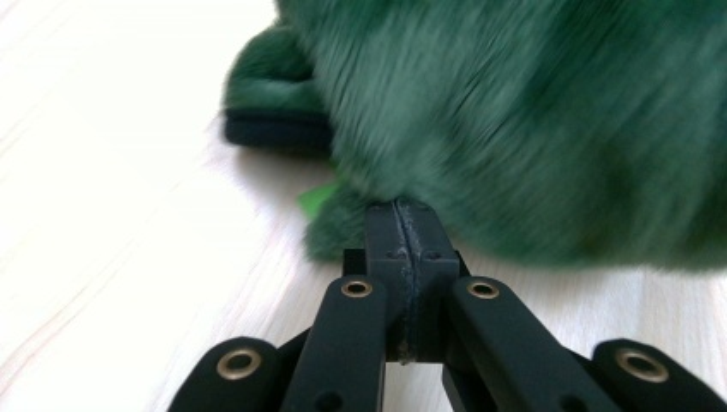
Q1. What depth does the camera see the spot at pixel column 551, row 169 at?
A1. 9 cm.

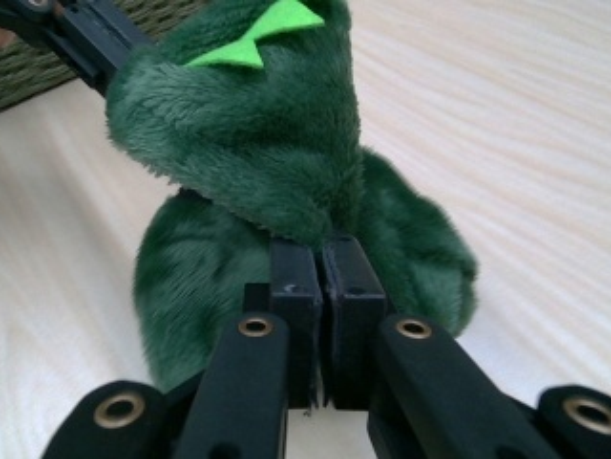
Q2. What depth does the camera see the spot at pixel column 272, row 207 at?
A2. 10 cm.

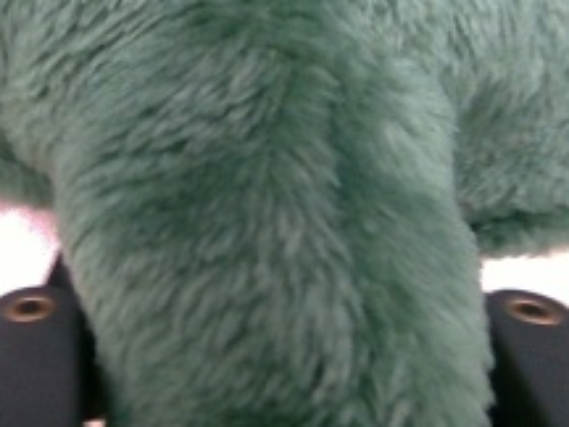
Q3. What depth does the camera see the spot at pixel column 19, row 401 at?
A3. 6 cm.

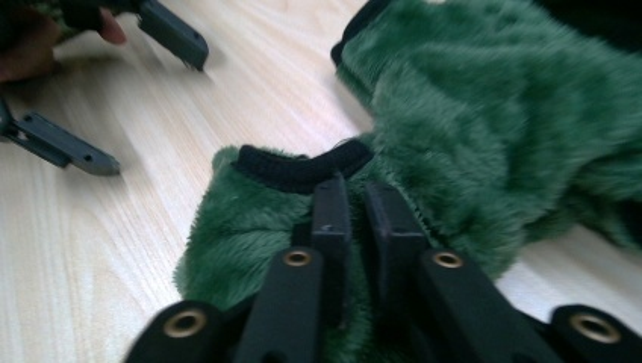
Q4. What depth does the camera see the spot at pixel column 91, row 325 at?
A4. 14 cm.

